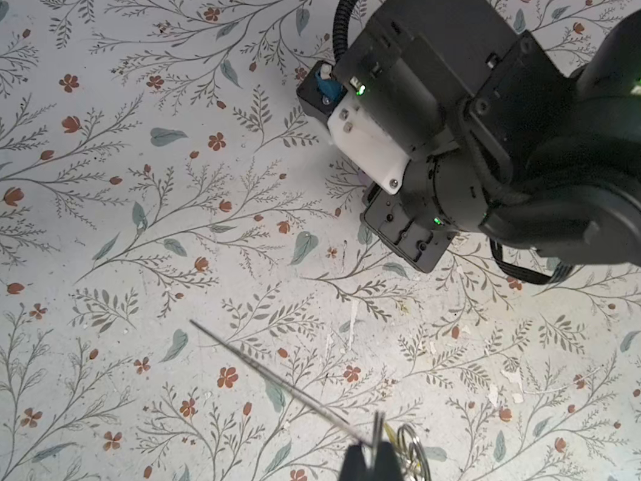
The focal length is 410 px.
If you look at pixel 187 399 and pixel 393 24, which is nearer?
pixel 393 24

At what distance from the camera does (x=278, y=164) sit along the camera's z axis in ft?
1.31

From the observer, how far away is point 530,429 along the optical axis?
354mm

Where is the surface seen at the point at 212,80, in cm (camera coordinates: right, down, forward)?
(-10.3, -14.8, 41.3)

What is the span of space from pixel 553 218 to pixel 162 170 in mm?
340

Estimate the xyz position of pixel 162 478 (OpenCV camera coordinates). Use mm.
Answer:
(-120, 172, 338)

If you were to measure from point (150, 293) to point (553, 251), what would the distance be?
1.047ft

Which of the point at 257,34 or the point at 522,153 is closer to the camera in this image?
the point at 522,153

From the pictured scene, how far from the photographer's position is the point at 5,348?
354 millimetres

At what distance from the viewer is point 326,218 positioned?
389mm

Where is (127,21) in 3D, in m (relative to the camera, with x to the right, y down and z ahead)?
(-0.186, -0.202, 0.422)

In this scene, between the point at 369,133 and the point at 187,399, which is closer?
the point at 369,133

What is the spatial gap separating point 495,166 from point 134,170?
0.33 metres

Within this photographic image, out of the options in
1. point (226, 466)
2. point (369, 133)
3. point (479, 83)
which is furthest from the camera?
point (226, 466)

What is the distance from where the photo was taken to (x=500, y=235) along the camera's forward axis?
0.19 metres

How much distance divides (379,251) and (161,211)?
19.9cm

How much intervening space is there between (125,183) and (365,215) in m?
0.23

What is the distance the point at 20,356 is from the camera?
353 millimetres

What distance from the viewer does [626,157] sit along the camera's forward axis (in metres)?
0.12

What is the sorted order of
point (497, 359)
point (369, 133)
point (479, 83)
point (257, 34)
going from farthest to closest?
point (257, 34) > point (497, 359) > point (369, 133) > point (479, 83)

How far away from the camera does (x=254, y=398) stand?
1.156 ft

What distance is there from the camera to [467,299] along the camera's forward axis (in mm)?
377

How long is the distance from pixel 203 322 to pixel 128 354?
2.41 inches
